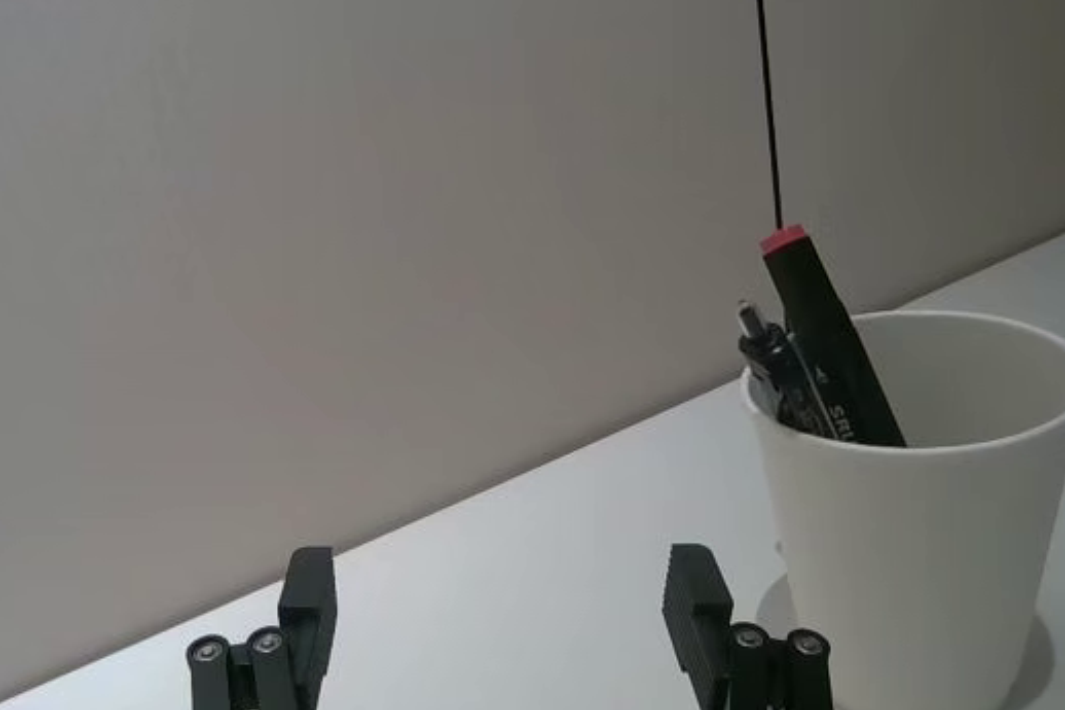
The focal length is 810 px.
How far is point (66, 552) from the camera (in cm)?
38.0
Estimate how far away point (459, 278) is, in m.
0.41
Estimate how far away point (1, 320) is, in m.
0.34
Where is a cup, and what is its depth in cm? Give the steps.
Pixel: (915, 546)
Opposite edges: (766, 474), (1047, 552)
Size in the image = sqrt((1047 - 766)^2 + (552 - 474)^2) = 292 px
True size: about 7.5 cm
Depth = focal length * true size / size in the image = 810 * 7.5 / 292 = 20.8 cm
